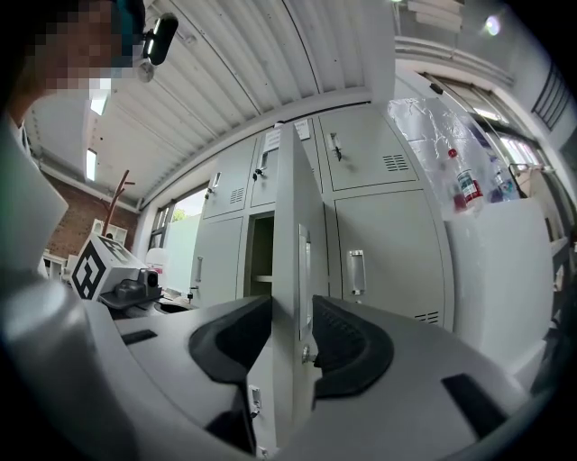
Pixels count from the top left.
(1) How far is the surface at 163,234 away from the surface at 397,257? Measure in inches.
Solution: 140.6in.
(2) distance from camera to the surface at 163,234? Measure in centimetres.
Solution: 229.3cm.
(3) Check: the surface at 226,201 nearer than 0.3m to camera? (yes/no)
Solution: No.
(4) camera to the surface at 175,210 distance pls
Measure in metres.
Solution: 2.483m.
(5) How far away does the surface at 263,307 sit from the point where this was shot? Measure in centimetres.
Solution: 9.4cm.
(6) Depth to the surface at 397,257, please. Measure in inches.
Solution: 10.6in.
